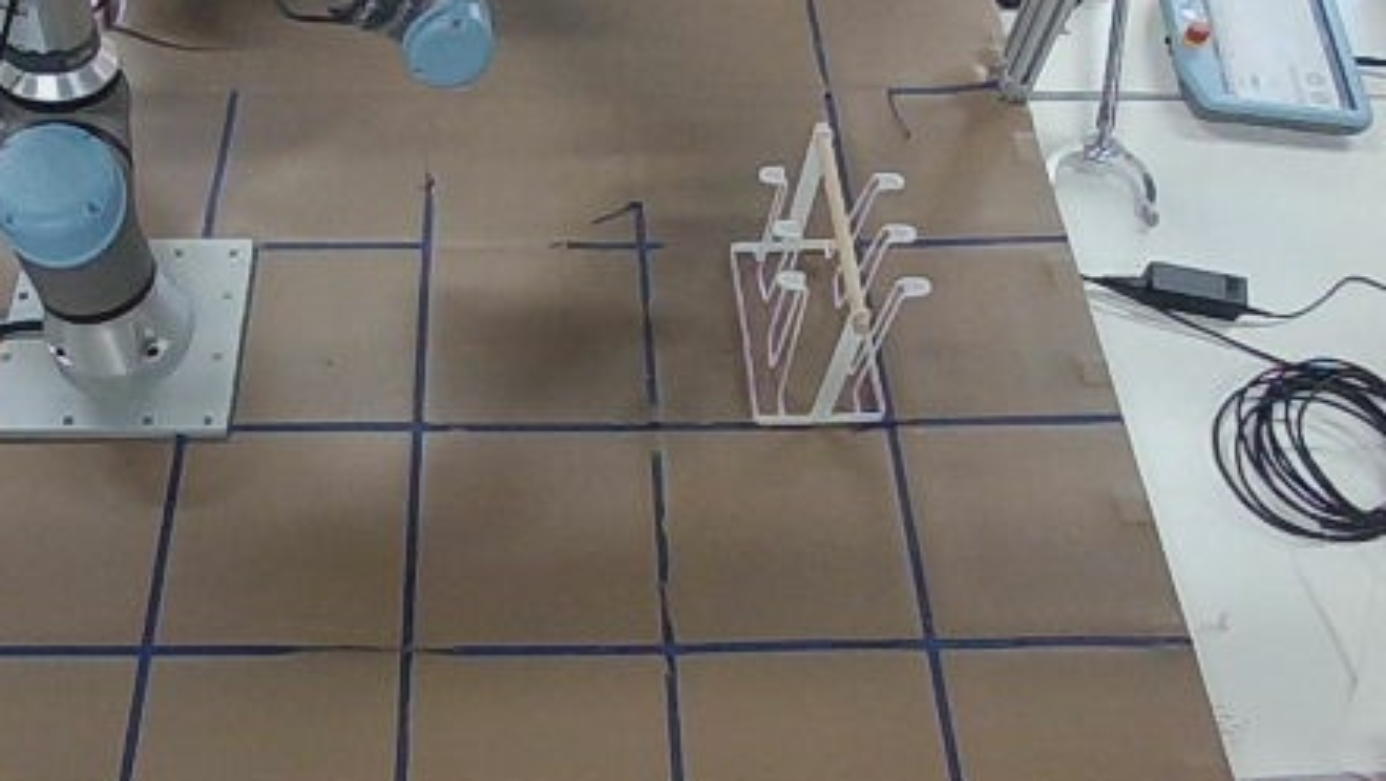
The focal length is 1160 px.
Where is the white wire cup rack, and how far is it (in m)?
(807, 363), 1.202 m
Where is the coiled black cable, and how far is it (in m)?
(1334, 451), 1.238 m
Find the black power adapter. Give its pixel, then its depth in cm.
(1201, 291), 133.5 cm
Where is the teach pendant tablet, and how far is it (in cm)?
(1258, 42), 152.0 cm
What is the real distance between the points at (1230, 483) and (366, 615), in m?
0.91
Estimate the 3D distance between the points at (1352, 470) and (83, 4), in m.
1.34
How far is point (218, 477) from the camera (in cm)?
115.3
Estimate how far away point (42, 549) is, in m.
1.11
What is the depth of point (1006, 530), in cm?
111.3
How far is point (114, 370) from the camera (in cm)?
117.9
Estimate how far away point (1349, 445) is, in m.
1.25
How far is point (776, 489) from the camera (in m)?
1.14
